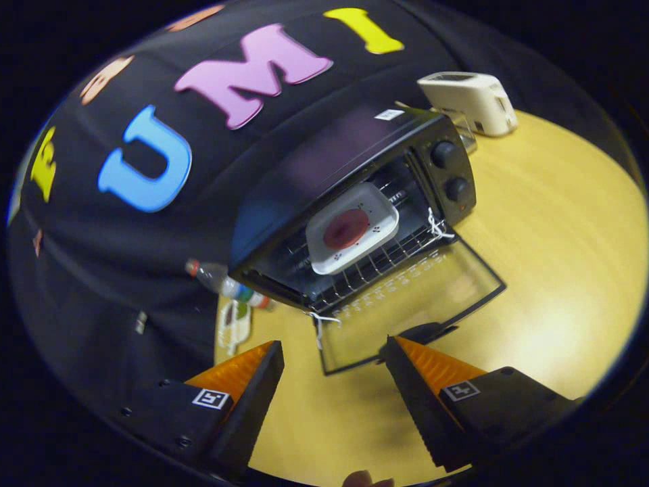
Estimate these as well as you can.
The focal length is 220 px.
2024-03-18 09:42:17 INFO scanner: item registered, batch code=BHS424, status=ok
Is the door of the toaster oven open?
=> Yes, it's open.
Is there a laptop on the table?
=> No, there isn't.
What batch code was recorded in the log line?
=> BHS424
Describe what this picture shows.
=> A fisheye view of a gripper with black and orange jaws facing an open black appliance with a white dish inside, on a pale wooden table in front of dark cloth with colourful letters.
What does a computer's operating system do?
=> It manages the hardware and lets other programs run.
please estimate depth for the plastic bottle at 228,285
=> 38.2 cm.
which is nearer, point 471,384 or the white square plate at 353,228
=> Point 471,384.
